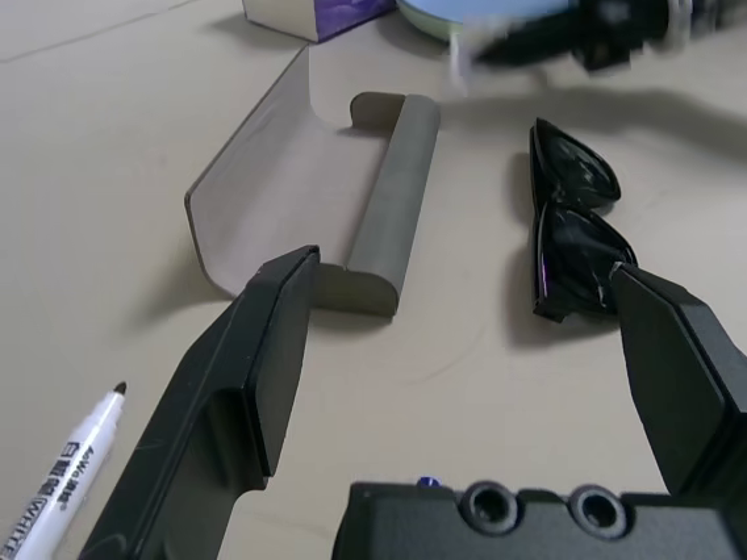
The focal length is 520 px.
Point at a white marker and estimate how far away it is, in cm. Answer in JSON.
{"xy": [67, 481], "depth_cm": 16.3}
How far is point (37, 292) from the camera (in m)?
0.236
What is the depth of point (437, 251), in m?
0.260
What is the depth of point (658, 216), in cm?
28.0
